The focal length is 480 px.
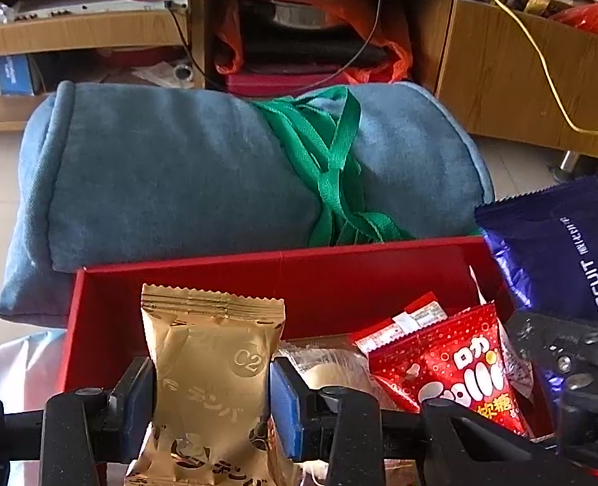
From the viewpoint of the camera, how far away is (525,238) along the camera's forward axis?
167 millimetres

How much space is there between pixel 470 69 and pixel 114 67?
693 millimetres

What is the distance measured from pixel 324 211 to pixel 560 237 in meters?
0.192

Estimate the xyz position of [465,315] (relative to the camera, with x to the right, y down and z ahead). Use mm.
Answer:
(93, 38, 252)

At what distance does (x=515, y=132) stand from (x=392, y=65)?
25.1 cm

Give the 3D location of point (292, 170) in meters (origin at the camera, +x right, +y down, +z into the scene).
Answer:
(-0.004, -0.051, 0.343)

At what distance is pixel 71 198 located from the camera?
254 mm

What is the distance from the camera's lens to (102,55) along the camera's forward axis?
89.0 centimetres

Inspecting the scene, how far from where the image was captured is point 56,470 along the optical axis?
64mm

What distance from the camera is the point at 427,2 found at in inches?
30.41

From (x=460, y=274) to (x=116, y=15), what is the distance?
63.4cm

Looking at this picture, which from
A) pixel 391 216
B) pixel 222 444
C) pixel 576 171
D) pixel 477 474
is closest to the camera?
pixel 477 474

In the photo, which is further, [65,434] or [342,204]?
[342,204]

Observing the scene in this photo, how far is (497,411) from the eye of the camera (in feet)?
0.743

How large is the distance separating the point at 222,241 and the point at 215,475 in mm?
175

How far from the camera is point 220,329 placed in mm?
154

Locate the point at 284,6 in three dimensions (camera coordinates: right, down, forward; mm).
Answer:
(-12, -412, 771)

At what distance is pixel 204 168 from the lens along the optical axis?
0.304m

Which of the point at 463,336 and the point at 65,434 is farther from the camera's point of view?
the point at 463,336

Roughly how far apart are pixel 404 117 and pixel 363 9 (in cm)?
46.0

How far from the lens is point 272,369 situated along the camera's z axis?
0.139 m

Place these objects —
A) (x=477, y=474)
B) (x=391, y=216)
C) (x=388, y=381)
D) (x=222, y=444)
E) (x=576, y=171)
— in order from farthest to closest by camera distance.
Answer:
(x=576, y=171), (x=391, y=216), (x=388, y=381), (x=222, y=444), (x=477, y=474)

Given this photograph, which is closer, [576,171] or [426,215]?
[426,215]
